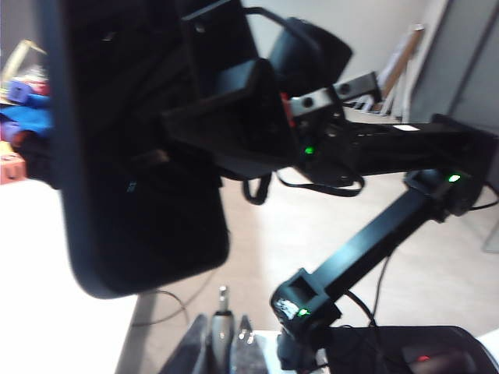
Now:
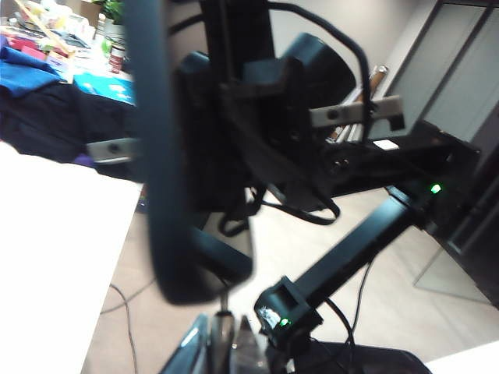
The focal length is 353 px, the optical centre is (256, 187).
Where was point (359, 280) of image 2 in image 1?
[420, 253]
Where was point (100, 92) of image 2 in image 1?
hidden
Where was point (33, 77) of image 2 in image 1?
hidden
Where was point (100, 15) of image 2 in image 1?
hidden
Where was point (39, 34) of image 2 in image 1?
hidden
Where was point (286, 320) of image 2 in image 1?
[304, 311]
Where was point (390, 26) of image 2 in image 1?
out of view
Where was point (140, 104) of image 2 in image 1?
moved
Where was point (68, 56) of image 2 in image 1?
hidden
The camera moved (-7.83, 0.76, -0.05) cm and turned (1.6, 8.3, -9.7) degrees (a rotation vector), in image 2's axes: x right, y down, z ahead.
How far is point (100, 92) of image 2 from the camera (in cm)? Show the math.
Same point in image 1: hidden, so can't triangulate
Depth ≈ 107.0 cm
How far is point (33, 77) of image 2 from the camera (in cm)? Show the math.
Same point in image 1: hidden, so can't triangulate
Depth ≈ 82.7 cm
